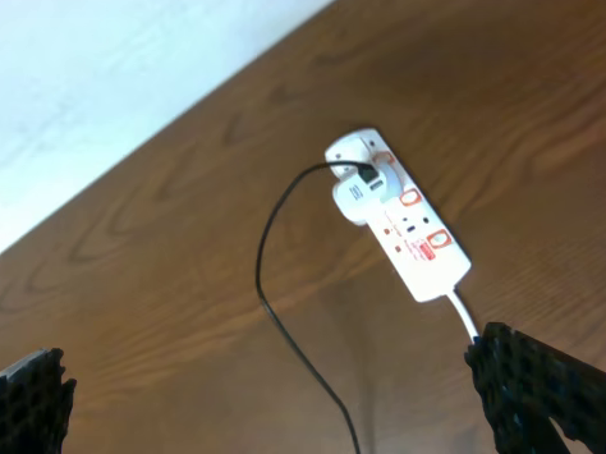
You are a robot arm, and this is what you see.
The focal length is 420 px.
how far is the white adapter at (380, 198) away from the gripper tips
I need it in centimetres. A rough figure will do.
36cm
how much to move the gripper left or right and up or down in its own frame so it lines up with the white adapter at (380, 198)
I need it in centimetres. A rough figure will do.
13cm to the right; 9cm down
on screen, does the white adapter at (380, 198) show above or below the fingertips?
above
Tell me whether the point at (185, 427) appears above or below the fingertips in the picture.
below
